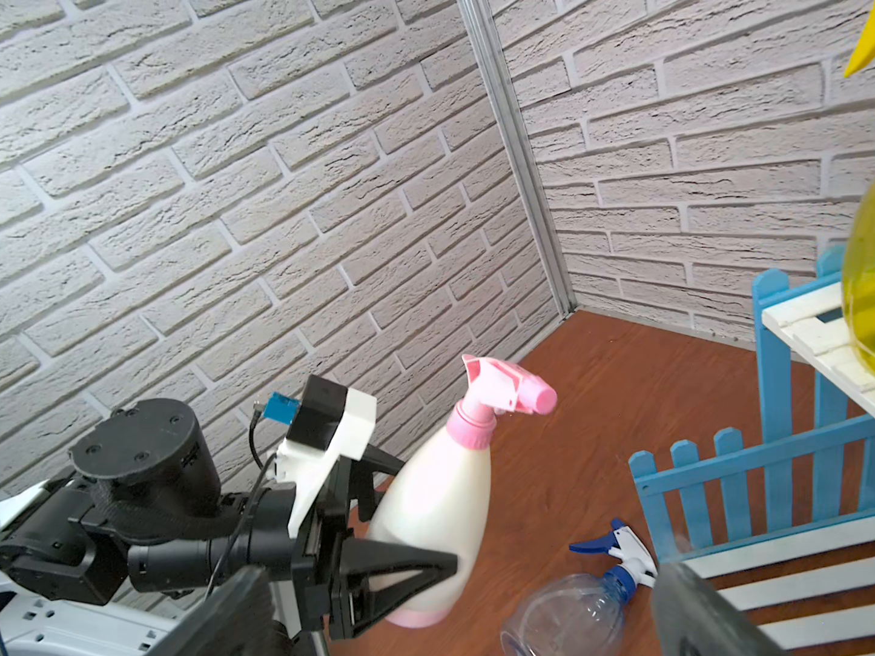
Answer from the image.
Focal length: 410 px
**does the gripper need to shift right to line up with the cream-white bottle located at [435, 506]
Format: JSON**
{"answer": false}

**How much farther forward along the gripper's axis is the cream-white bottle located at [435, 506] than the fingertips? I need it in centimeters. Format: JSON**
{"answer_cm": 13.8}

